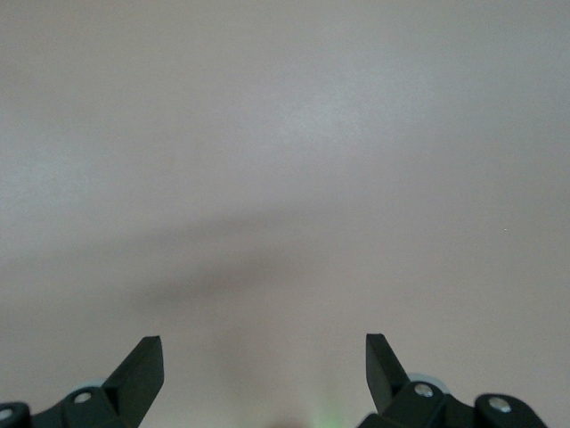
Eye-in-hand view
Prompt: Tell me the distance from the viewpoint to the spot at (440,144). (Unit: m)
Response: 0.598 m

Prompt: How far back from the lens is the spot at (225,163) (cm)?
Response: 60.6 cm

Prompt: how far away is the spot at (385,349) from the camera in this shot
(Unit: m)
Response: 0.134 m

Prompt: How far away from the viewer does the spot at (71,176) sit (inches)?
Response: 24.1 in

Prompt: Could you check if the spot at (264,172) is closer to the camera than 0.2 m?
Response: no

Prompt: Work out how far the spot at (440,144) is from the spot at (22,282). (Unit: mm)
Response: 807 mm

